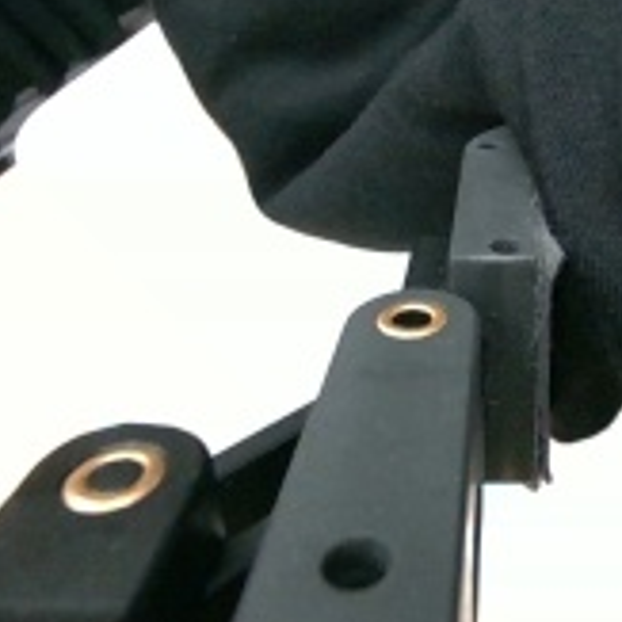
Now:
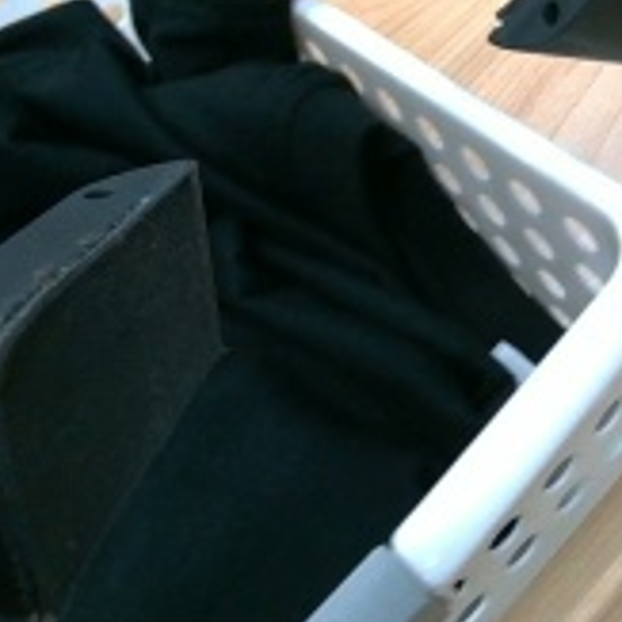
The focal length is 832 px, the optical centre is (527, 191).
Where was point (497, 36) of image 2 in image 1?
moved
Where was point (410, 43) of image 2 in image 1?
out of view
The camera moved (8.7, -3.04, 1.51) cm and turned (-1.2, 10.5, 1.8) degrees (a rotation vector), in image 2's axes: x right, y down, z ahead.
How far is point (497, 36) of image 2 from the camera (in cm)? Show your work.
Same point in image 1: it moved, so can't triangulate
Depth ≈ 10.5 cm
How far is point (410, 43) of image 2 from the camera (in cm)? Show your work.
Same point in image 1: out of view, so can't triangulate
Depth ≈ 31.4 cm
